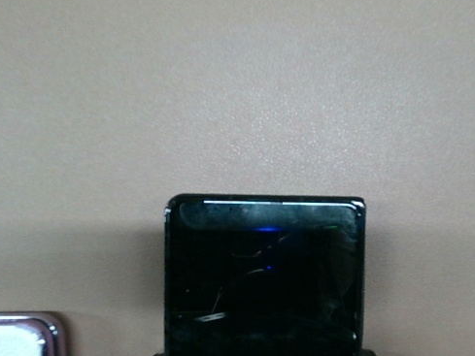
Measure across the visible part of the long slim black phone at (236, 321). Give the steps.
Actual size ≈ 6.7 cm
Edges: (165, 321), (361, 323)
Size in the image = √((361 - 165)² + (323 - 321)²) = 196 px
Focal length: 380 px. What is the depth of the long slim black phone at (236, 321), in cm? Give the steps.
Depth = focal length · actual size / size in the image = 380 · 6.7 / 196 = 13.0 cm
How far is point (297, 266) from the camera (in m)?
0.127
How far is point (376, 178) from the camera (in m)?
0.141
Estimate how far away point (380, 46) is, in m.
0.138
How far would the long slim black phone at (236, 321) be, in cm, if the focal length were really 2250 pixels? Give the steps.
Depth = focal length · actual size / size in the image = 2250 · 6.7 / 196 = 76.9 cm
